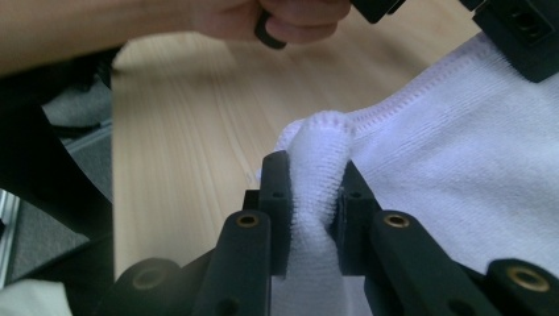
**So how far is pixel column 145, row 253 from the towel seen at column 317, row 178? Tell me briefly.**
About 0.112 meters.

**So how far is pixel column 218, row 182 from pixel column 219, row 295? Tell me briefly.**
About 0.121 meters.

**So how far is pixel column 542, row 202 from pixel column 106, row 128? Tell me briefly.**
About 1.446 meters.

**So how far is pixel column 195, row 249 from pixel column 36, row 20? Tell me briefly.**
About 0.160 meters.

**Say the depth of the towel seen at column 317, row 178. Tell me briefly.**
That's 0.088 meters.

**Figure out whether pixel column 145, row 253 or pixel column 106, row 128 is nearer the camera. Tell me briefly.**
Pixel column 145, row 253, by the look of it.

**Find out if pixel column 195, row 249 is farther than 0.06 meters from the camera**
Yep.

**For this image, is pixel column 218, row 182 less than 0.3 meters away from the camera?**
Yep.

